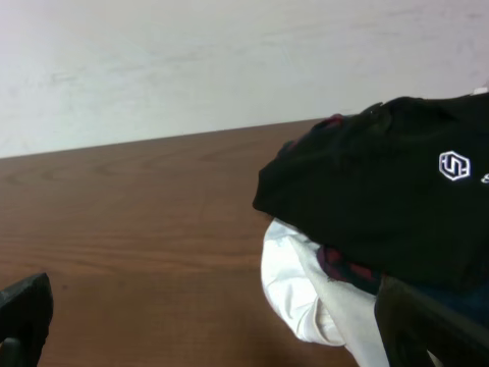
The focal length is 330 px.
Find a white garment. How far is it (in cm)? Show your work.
Position in the image: (325, 309)
Edges: (294, 333), (340, 283)
Size in pixels = sqrt((340 - 294)**2 + (333 - 283)**2) = 68 px
Actual size ~ 5.2 cm
Depth = focal length * actual size / size in pixels = 330 * 5.2 / 68 = 25.2 cm
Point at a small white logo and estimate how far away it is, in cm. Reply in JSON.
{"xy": [454, 163], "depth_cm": 24.3}
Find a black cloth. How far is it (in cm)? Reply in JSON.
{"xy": [355, 185], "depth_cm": 27.0}
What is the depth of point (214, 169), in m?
0.502
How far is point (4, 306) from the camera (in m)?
0.075
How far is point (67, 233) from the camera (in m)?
0.432
